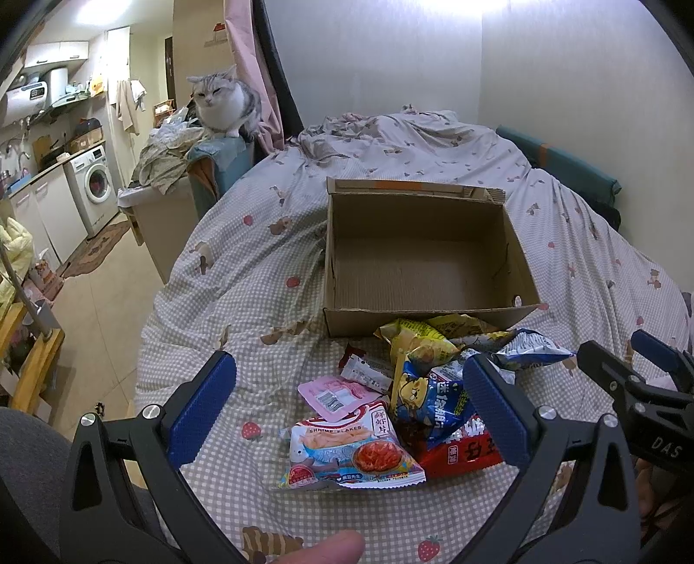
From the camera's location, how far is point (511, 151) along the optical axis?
3.256ft

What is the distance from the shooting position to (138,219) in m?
0.713

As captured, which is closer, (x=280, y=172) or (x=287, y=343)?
(x=287, y=343)

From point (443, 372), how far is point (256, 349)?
22.6 cm

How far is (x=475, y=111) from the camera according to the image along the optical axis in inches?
59.70

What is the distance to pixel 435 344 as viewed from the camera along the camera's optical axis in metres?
0.255

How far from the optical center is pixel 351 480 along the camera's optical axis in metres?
0.168

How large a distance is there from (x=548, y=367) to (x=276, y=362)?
1.231ft

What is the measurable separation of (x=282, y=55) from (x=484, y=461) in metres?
1.878

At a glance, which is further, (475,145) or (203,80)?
(475,145)

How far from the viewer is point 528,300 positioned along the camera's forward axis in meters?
0.309

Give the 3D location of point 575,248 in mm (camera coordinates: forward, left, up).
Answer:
(466, -545, 70)

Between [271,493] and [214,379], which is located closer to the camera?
[214,379]

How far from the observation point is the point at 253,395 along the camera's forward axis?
0.276 meters

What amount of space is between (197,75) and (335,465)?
1821mm

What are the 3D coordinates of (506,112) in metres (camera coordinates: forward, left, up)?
(1.244, -1.017, 1.061)

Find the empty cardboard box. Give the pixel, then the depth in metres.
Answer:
(417,260), 0.436 metres

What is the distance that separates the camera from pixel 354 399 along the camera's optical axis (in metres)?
0.254
